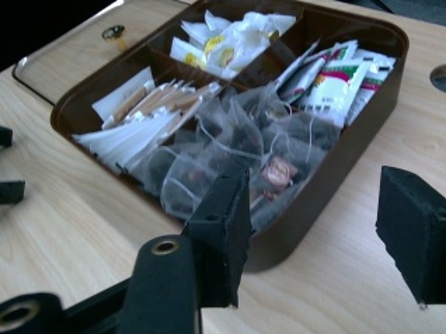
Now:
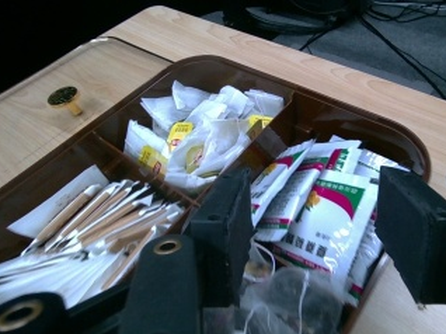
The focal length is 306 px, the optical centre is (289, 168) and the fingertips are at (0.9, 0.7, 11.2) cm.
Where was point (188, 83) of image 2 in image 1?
[217, 14]
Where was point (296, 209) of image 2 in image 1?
[307, 84]
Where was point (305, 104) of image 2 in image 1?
[314, 23]
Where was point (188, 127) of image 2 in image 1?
[220, 39]
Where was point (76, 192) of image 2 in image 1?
[136, 88]
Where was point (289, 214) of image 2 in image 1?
[301, 85]
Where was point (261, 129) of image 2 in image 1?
[278, 37]
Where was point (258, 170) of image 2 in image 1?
[275, 74]
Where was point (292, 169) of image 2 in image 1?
[303, 58]
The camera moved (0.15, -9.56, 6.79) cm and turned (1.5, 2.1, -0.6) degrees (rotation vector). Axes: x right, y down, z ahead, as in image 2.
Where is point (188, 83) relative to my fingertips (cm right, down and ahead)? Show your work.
In image 1: (217, 14)
Lens distortion: small
Without the rotation = (217, 14) rotated by (-1.5, -2.1, 0.6) degrees = (208, 22)
Disparity in y = 22 − 83 = -61 px
Pixels from centre = 22 − 168 = -146 px
Depth = (focal length × move down − pixels from centre × move ahead) / disparity = (306 × (-9.56) − (-146) × 6.79) / (-61) = (-2925.36 − (-991.34)) / (-61) = -1934.02 / (-61) = 31.7 cm
Right of the camera = (x − centre x) × depth / focal length = (188 − 289) × 31.7 / 306 = -10.5 cm
Down from the camera = (y − centre y) × depth / focal length = (83 − 168) × 31.7 / 306 = -8.8 cm
Offset = (right, down, depth) − fingertips = (-10.5, -8.8, 31.7) − (0.9, 0.7, 11.2) = (-11.4, -9.5, 20.5) cm
Would the fingertips close on that exact spot? no
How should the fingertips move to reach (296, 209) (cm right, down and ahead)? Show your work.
In image 1: (307, 84)
Lens distortion: small
Without the rotation = (307, 84) rotated by (-1.5, -2.1, 0.6) degrees = (297, 93)
Disparity in y = 93 − 209 = -116 px
Pixels from centre = 93 − 168 = -75 px
Depth = (focal length × move down − pixels from centre × move ahead) / disparity = (306 × (-9.56) − (-75) × 6.79) / (-116) = (-2925.36 − (-509.25)) / (-116) = -2416.11 / (-116) = 20.8 cm
Right of the camera = (x − centre x) × depth / focal length = (296 − 289) × 20.8 / 306 = 0.5 cm
Down from the camera = (y − centre y) × depth / focal length = (209 − 168) × 20.8 / 306 = 2.8 cm
Offset = (right, down, depth) − fingertips = (0.5, 2.8, 20.8) − (0.9, 0.7, 11.2) = (-0.4, 2.1, 9.6) cm
Would the fingertips close on that exact spot? no
